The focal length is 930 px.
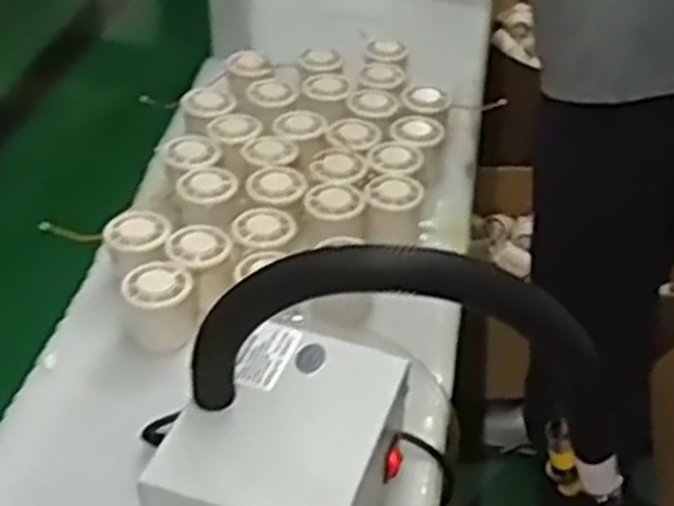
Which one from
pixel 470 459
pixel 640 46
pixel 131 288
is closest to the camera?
pixel 131 288

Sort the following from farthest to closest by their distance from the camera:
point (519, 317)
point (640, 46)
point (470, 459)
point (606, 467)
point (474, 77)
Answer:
point (470, 459) → point (474, 77) → point (640, 46) → point (606, 467) → point (519, 317)

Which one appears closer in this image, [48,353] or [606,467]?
[606,467]

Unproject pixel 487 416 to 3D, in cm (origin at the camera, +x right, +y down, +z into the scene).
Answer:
(27.6, 29.8, 169.0)

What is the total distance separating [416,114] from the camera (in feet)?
3.306

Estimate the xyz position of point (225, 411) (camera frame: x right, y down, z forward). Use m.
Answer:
(-0.072, 0.103, 0.608)

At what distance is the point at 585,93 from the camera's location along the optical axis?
41.75 inches

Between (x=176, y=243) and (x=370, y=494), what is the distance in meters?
0.288

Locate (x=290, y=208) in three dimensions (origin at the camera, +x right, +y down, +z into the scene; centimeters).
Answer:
(-4.3, -4.1, 87.5)

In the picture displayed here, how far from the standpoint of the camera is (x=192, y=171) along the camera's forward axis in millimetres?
906

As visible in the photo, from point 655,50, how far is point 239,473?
0.671 m

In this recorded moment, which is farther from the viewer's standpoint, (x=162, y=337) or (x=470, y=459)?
(x=470, y=459)

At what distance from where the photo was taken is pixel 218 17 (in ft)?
3.867

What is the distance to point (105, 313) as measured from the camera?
2.690 ft

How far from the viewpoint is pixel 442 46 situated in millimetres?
1177

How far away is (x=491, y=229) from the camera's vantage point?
1909 millimetres

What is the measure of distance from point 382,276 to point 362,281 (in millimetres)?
14

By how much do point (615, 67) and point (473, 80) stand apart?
0.211 metres

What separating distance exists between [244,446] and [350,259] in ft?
0.471

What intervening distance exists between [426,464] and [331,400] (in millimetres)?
121

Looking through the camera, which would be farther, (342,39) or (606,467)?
(342,39)

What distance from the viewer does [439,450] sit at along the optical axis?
0.716 meters

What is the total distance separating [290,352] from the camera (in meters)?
0.646
